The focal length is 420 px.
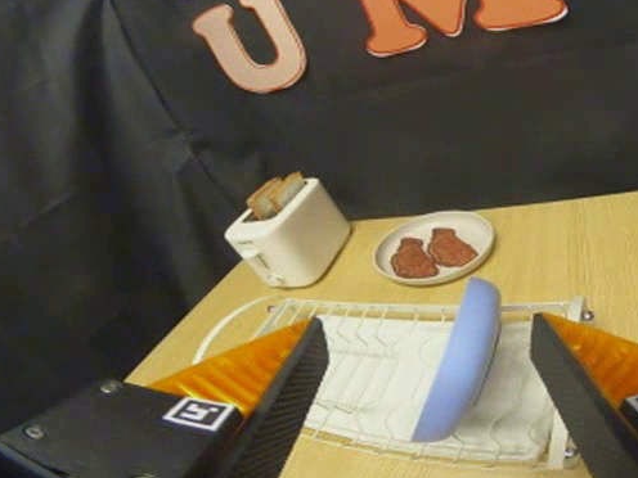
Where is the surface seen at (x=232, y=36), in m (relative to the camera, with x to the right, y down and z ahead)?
(-0.187, -0.431, 0.712)

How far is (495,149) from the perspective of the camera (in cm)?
61.5

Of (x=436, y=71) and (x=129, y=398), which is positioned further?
(x=436, y=71)

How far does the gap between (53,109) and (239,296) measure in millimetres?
644

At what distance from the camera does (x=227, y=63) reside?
76.6cm

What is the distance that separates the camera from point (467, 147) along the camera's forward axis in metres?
0.638

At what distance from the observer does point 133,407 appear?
8.9cm

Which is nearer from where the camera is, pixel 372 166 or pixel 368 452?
pixel 368 452

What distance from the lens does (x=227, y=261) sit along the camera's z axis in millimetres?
1127

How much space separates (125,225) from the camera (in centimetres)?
97.8

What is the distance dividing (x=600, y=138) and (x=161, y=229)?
3.252ft

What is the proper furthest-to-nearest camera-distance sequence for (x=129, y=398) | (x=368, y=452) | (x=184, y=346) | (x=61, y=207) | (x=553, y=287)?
(x=61, y=207)
(x=184, y=346)
(x=553, y=287)
(x=368, y=452)
(x=129, y=398)

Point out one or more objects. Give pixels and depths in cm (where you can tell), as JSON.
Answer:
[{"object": "light blue plate", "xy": [461, 356]}, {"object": "white wire dish rack", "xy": [373, 380]}, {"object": "white toaster", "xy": [287, 229], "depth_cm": 64.4}]

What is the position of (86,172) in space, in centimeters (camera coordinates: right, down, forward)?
(-56.2, -15.1, 88.5)

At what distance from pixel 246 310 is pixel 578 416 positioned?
664 mm

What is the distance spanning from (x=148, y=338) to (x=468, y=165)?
929 mm

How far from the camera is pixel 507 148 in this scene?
604 mm

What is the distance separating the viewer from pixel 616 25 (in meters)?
0.382
